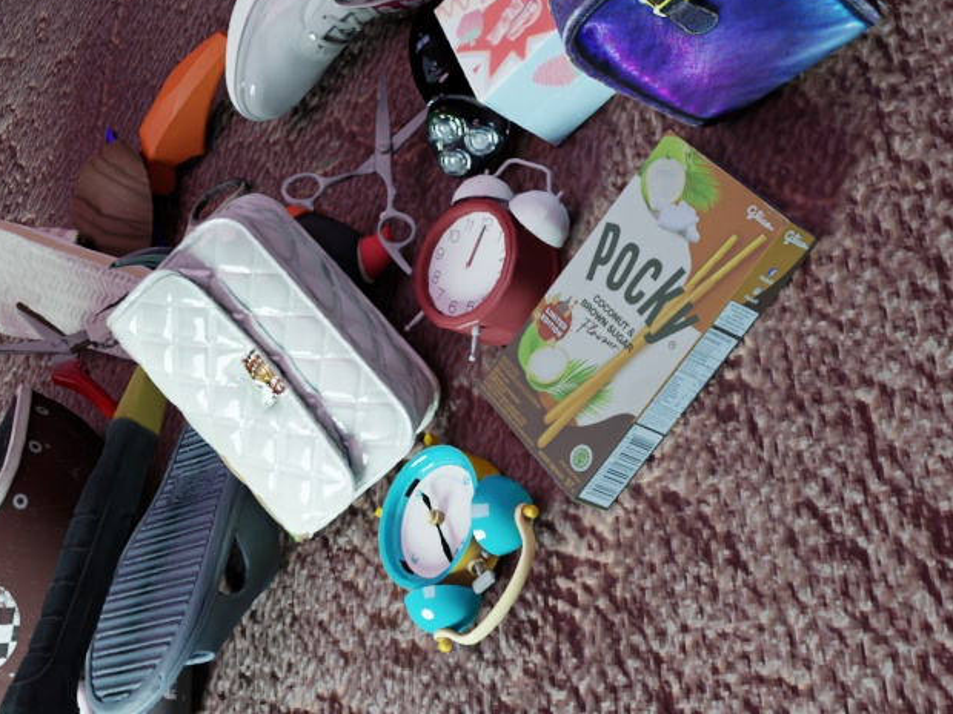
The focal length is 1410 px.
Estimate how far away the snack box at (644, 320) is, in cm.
77.6
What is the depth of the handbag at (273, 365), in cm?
87.5
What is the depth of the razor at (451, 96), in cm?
93.4
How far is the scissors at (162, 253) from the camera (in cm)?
105.5
